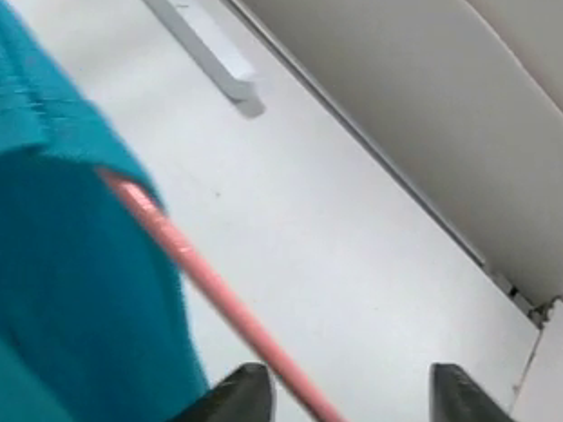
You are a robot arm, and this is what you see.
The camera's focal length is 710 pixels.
Question: What's the z-distance of the spot at 201,221 from the camera in mm?
Answer: It's 538 mm away.

Question: What's the camera's distance to the spot at 310,346 in mm?
Answer: Somewhere near 526 mm.

Question: I'm wondering how far the spot at 259,408 is from the spot at 469,189. (in mm)
Answer: roughly 623 mm

Question: Any idea how far the spot at 424,292 is from the spot at 310,346 in mm?
Answer: Approximately 148 mm.

